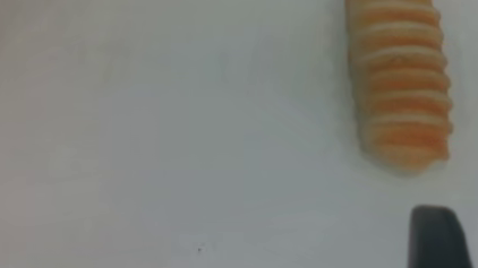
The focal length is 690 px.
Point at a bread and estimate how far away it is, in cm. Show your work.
Location: (398, 62)
Endpoints: (351, 73), (445, 59)
Size in pixels = sqrt((445 - 351)**2 + (73 - 59)**2) = 95 px
Actual size ~ 6.1 cm
Depth = focal length * actual size / size in pixels = 690 * 6.1 / 95 = 44.3 cm
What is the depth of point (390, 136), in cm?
41.6
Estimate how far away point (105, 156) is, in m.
0.436
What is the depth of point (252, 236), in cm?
42.2
